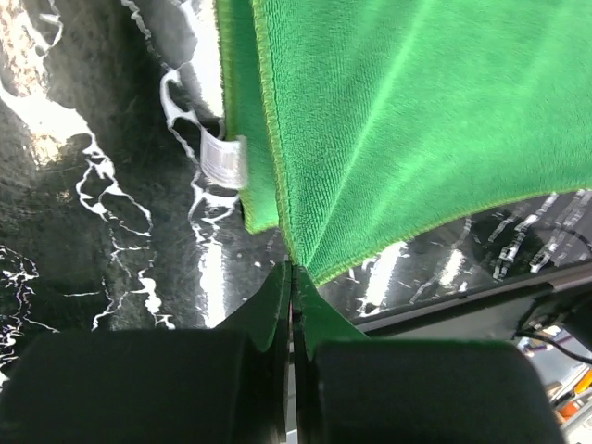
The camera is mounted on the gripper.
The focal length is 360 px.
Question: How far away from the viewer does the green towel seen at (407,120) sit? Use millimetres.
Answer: Close to 192 mm.

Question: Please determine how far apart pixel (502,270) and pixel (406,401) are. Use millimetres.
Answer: My estimate is 383 mm.

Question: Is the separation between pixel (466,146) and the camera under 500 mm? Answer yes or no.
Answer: yes

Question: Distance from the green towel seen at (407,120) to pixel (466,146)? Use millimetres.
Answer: 52 mm

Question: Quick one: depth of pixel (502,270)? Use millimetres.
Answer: Somewhere near 357 mm.

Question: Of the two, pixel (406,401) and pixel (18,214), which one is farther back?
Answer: That's pixel (18,214).

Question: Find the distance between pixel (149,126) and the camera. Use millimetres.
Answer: Estimated at 153 mm.

